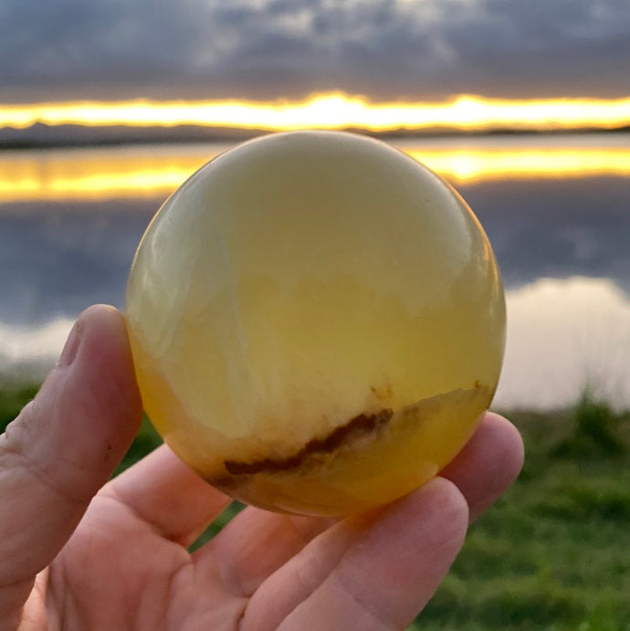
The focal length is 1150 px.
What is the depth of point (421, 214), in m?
0.210
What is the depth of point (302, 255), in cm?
20.1
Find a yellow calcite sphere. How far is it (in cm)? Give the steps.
Position in the image: (315, 323)
Opposite edges: (263, 137), (367, 507)
Apparent span = sqrt((367 - 263)^2 + (507 - 137)^2) = 384 px
Real span ≈ 6.9 cm
Depth = focal length * real span / apparent span = 1150 * 6.9 / 384 = 20.7 cm
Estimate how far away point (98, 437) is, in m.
0.223
